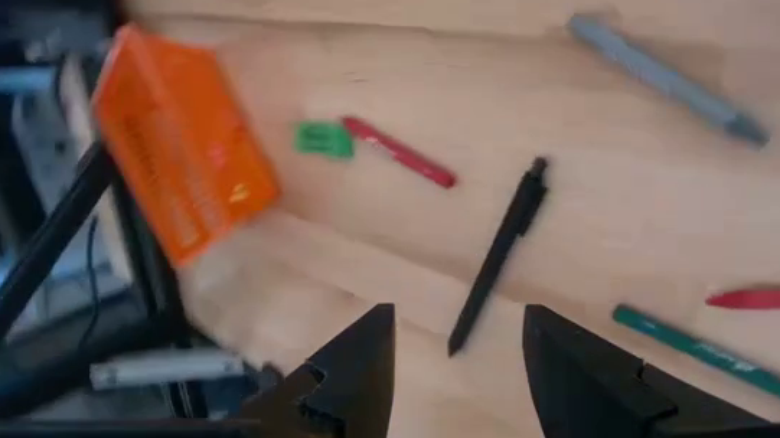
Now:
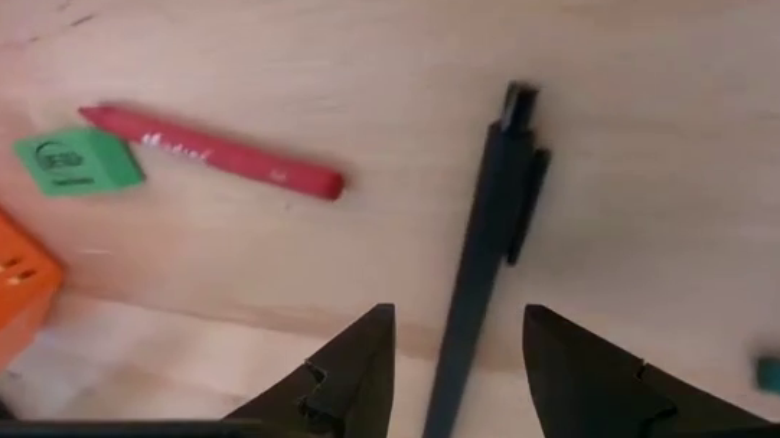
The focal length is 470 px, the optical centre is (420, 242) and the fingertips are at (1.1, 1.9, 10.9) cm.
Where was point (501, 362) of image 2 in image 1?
[506, 291]
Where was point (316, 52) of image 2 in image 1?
[461, 123]
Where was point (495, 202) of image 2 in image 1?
[519, 205]
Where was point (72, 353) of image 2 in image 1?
[251, 245]
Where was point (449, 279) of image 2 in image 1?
[489, 240]
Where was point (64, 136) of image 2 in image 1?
[323, 126]
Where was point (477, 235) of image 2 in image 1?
[508, 222]
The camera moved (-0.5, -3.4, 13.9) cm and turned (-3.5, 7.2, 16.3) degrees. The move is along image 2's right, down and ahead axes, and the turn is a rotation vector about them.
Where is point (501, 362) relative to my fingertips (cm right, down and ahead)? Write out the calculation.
Same point in image 1: (506, 291)
Lens distortion: small
Without the rotation = (506, 291) rotated by (3.5, -7.2, -16.3) degrees = (453, 245)
Shift in y = 245 − 362 = -117 px
Pixels from centre = 245 − 242 = 3 px
Depth = (focal length × move down − pixels from centre × move ahead) / shift = (470 × (-3.4) − 3 × 13.9) / (-117) = (-1598 − 41.7) / (-117) = -1639.7 / (-117) = 14.0 cm
Right of the camera = (x − centre x) × depth / focal length = (501 − 420) × 14.0 / 470 = 2.4 cm
Down from the camera = (y − centre y) × depth / focal length = (362 − 242) × 14.0 / 470 = 3.6 cm
Offset = (right, down, depth) − fingertips = (2.4, 3.6, 14.0) − (1.1, 1.9, 10.9) = (1.3, 1.7, 3.1) cm
Would closing now pinch that exact spot? no
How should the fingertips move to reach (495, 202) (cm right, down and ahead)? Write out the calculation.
Same point in image 1: (519, 205)
Lens distortion: small
Without the rotation = (519, 205) rotated by (3.5, -7.2, -16.3) degrees = (442, 159)
Shift in x = 442 − 495 = -53 px
Pixels from centre = 442 − 420 = 22 px
Depth = (focal length × move right − pixels from centre × move ahead) / shift = (470 × (-0.5) − 22 × 13.9) / (-53) = (-235 − 305.8) / (-53) = -540.8 / (-53) = 10.2 cm
Right of the camera = (x − centre x) × depth / focal length = (495 − 420) × 10.2 / 470 = 1.6 cm
Down from the camera = (y − centre y) × depth / focal length = (202 − 242) × 10.2 / 470 = -0.9 cm
Offset = (right, down, depth) − fingertips = (1.6, -0.9, 10.2) − (1.1, 1.9, 10.9) = (0.5, -2.8, -0.7) cm
Would closing now pinch that exact spot? no
